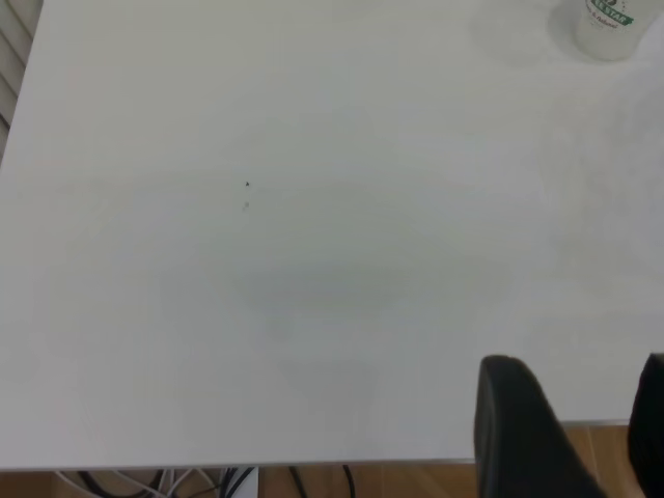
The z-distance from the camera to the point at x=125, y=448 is 0.46 m.
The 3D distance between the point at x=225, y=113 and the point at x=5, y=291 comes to 0.24 m.
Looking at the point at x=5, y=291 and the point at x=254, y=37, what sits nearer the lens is the point at x=5, y=291.
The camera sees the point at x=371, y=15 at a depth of 0.64 m.
